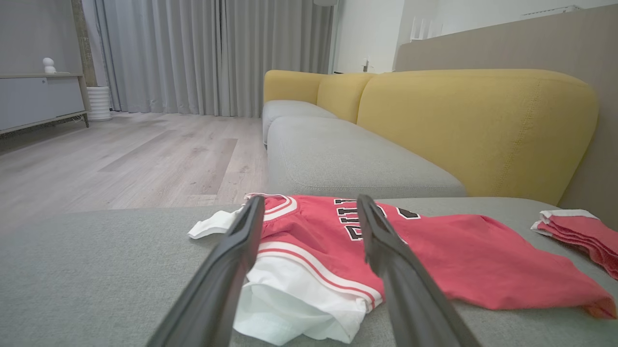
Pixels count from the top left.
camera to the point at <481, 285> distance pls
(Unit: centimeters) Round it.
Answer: roughly 24 centimeters
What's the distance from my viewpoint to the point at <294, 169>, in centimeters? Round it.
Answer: roughly 67 centimeters
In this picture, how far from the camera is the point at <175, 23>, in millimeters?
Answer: roughly 2930 millimeters
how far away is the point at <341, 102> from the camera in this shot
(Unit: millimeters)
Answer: roughly 1910 millimeters
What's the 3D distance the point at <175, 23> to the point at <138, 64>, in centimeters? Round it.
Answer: roughly 73 centimeters
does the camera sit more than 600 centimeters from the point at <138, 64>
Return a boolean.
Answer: false
